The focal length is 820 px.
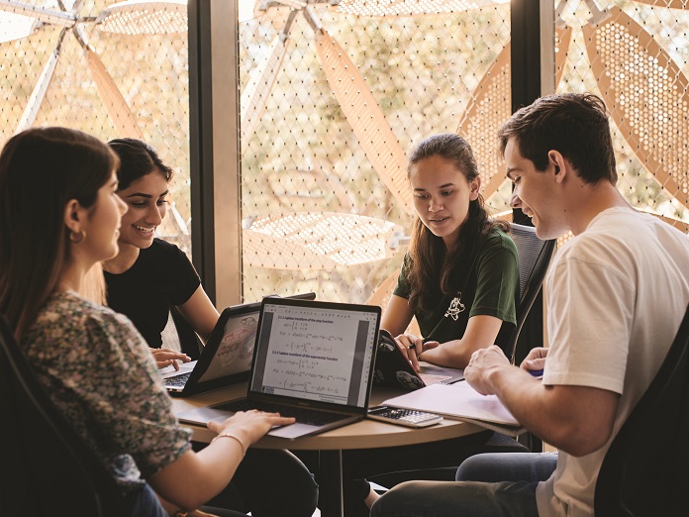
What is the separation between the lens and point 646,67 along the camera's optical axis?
3.01m

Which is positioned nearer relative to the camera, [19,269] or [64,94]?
[19,269]

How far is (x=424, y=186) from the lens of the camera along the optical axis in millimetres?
2632

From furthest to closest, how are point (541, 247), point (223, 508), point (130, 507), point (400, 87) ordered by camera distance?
point (400, 87) → point (541, 247) → point (223, 508) → point (130, 507)

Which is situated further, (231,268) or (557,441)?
(231,268)

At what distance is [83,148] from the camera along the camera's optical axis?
138 cm

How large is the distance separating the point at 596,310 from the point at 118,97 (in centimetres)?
286

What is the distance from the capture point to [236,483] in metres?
2.29

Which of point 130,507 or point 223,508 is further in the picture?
point 223,508

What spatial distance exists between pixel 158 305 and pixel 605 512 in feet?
5.23

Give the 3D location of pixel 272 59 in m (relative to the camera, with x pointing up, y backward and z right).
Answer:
(0.85, -3.50, -0.31)

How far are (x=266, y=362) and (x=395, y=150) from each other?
5.45ft

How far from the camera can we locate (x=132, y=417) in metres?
1.30

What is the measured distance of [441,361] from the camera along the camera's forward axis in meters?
2.29

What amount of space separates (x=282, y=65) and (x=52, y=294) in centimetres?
231

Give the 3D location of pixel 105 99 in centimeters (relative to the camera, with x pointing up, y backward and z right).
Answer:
(73, -374, -110)

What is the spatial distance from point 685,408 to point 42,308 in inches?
43.9

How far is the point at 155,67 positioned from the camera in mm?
3641

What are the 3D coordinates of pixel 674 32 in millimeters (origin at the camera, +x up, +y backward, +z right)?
(818, -2979, 1193)

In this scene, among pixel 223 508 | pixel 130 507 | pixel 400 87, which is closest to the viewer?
pixel 130 507

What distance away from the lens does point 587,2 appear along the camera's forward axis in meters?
3.06

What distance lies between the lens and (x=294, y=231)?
3.50 metres

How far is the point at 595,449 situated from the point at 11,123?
3.40 meters
